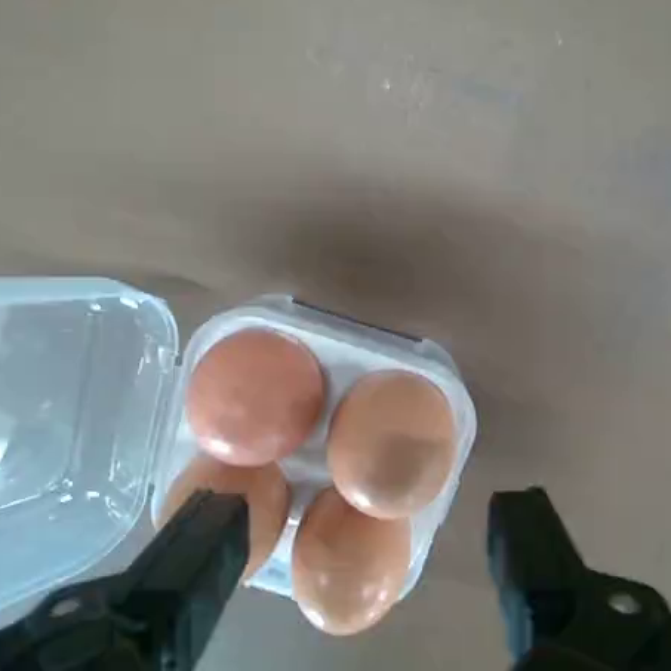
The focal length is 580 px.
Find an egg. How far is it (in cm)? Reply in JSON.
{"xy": [350, 556], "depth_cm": 19.0}
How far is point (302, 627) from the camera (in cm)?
26.1
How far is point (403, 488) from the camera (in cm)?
17.9
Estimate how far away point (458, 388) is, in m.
0.20
